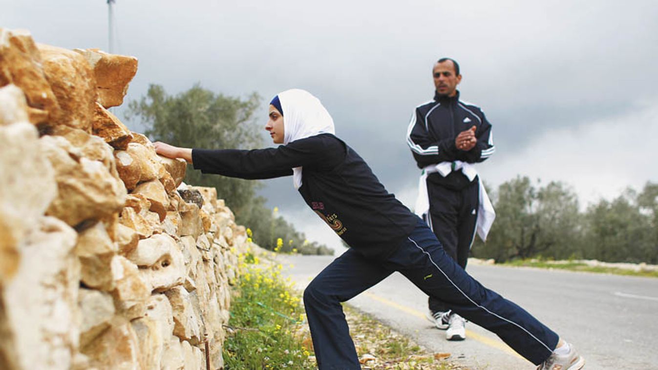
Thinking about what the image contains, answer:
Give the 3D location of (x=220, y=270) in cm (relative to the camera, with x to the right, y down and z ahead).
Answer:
(-96, 76, 512)

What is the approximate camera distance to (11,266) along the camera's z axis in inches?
48.1

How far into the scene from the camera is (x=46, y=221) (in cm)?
146

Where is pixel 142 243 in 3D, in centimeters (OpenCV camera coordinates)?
(-77, 24, 238)

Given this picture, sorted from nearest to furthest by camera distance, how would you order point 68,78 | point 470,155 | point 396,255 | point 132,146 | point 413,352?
1. point 68,78
2. point 132,146
3. point 396,255
4. point 413,352
5. point 470,155

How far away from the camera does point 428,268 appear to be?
3363 mm

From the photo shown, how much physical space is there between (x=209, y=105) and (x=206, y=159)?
89.3ft

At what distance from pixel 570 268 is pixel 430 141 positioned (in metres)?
12.8

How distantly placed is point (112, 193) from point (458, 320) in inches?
166

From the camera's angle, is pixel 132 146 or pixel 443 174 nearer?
pixel 132 146

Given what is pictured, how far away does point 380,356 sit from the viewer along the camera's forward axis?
4.70 m

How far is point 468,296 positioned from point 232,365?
167 centimetres

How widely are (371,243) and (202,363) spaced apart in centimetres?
115

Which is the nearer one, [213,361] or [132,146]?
[132,146]

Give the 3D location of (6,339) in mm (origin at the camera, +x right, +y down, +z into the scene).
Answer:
(-677, 324, 1210)

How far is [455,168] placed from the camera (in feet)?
18.2

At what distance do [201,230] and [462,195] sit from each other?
9.19ft

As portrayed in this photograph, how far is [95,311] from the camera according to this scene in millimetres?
1701

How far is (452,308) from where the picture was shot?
11.6ft

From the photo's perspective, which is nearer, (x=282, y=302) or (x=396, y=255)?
(x=396, y=255)

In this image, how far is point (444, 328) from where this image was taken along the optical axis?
18.7 ft

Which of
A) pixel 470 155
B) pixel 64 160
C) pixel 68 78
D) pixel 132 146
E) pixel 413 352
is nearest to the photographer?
pixel 64 160

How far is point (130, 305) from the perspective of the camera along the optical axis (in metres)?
1.93
